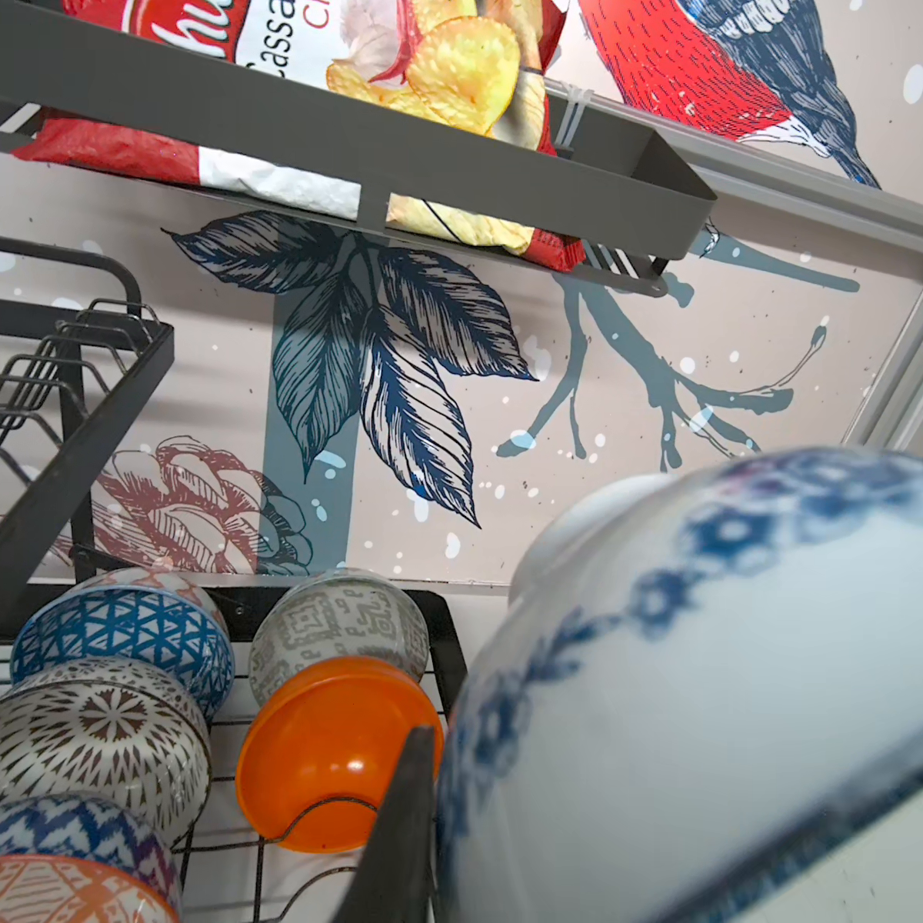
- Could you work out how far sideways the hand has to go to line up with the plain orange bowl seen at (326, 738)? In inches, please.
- 2.9 inches left
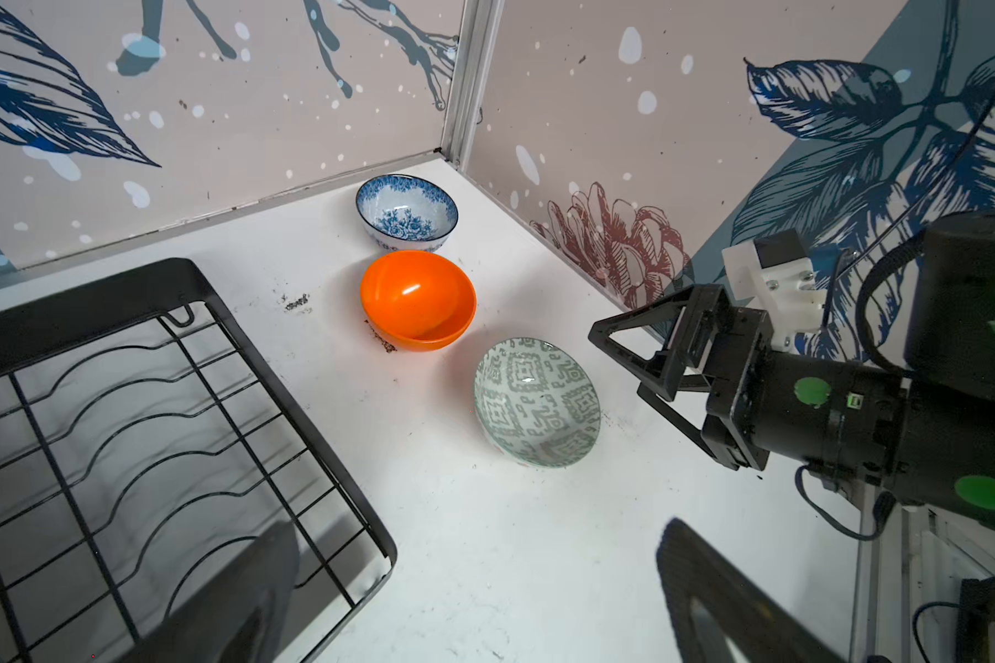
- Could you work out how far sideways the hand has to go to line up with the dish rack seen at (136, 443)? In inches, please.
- 10.0 inches left
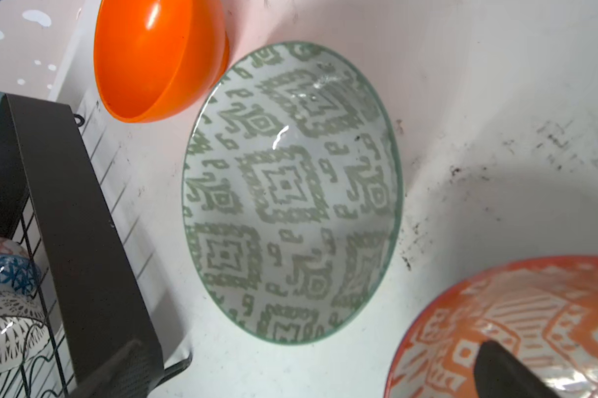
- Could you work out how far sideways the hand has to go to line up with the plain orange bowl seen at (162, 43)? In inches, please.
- 4.5 inches left
